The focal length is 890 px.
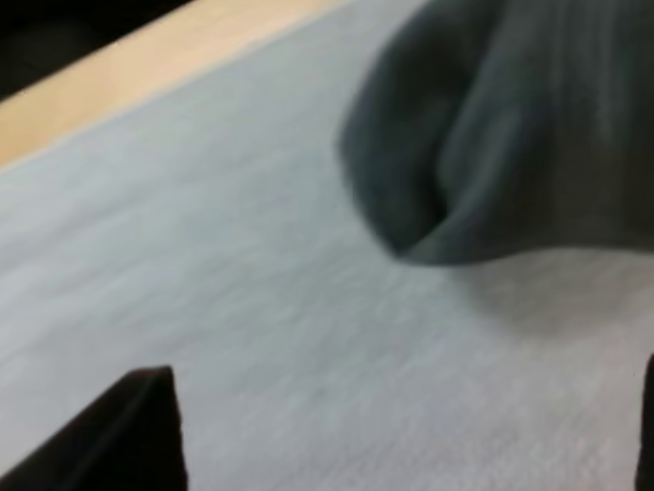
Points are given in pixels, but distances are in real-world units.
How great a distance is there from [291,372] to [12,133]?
0.941ft

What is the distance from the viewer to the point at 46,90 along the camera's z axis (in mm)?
578

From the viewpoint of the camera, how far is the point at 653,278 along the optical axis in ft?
1.074

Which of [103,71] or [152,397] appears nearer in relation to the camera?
[152,397]

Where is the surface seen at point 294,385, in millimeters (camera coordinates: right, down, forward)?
(-14, 62, 401)

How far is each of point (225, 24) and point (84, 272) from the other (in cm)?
15.9

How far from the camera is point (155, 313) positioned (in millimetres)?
463

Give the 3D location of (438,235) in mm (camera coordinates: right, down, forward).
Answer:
(44, -4, 349)

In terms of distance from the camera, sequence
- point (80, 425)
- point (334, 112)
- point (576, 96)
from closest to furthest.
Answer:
point (80, 425) → point (576, 96) → point (334, 112)

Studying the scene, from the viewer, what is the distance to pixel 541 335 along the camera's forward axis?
0.344 meters

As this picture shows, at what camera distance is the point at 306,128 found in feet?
1.465

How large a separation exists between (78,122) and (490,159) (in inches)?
11.92

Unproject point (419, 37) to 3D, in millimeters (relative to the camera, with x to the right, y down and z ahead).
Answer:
(40, -90, 382)

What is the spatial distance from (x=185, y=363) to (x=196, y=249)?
0.196 ft

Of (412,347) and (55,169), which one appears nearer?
(412,347)

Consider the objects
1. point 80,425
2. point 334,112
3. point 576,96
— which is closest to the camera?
point 80,425

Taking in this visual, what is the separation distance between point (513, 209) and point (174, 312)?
0.646 ft

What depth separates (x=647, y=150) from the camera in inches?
12.51

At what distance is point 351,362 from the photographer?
0.388 meters

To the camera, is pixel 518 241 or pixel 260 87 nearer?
pixel 518 241

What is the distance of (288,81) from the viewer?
46.2 centimetres

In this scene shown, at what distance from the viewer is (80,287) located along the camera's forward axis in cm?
50.1

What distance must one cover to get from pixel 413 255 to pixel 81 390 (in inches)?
8.27
